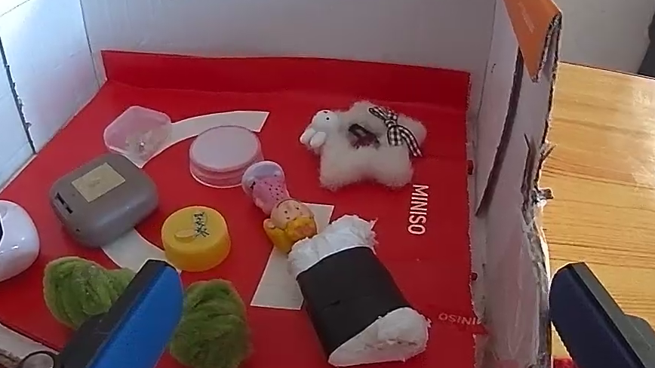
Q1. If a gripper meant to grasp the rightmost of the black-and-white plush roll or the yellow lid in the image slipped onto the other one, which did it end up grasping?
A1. The yellow lid

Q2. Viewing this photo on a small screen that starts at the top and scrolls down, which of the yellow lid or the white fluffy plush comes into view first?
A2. The white fluffy plush

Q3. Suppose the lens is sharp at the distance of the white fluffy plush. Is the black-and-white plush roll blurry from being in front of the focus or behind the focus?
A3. In front of the focus

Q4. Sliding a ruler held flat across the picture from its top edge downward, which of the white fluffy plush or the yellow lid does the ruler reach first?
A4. The white fluffy plush

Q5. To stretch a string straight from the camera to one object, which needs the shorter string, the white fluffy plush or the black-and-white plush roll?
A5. The black-and-white plush roll

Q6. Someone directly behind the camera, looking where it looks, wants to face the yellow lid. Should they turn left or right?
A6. Left

